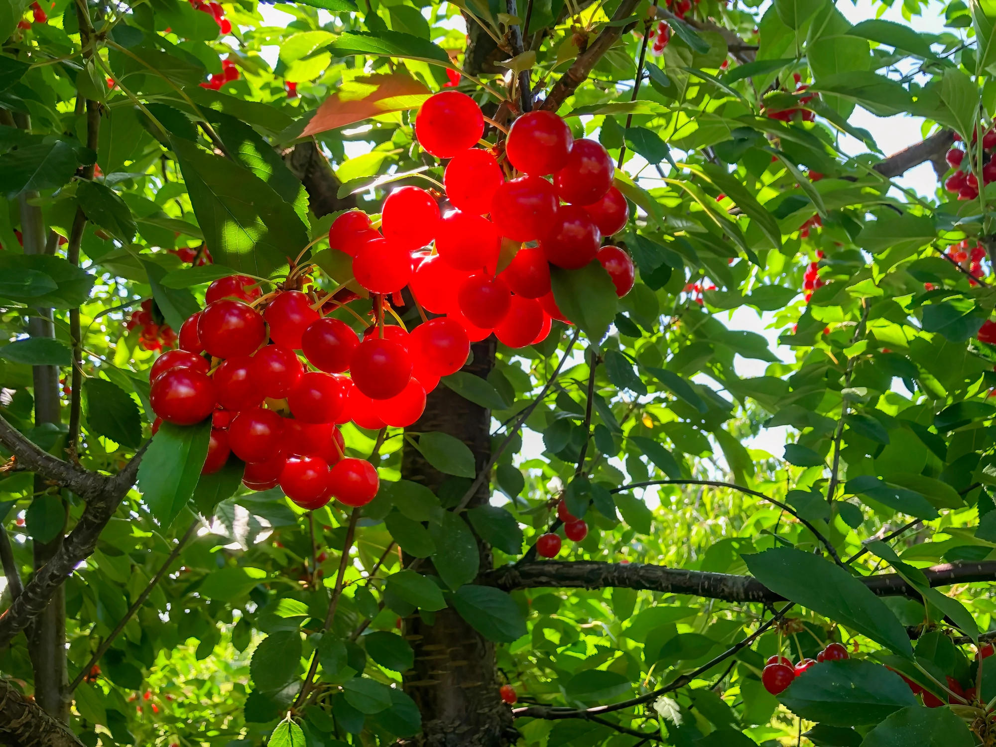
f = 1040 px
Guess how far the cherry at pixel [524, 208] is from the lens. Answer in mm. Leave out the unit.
306
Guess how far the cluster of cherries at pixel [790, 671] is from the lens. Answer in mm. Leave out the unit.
602
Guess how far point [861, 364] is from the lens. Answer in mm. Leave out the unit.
774
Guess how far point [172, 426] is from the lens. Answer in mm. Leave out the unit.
311
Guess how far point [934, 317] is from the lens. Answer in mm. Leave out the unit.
636
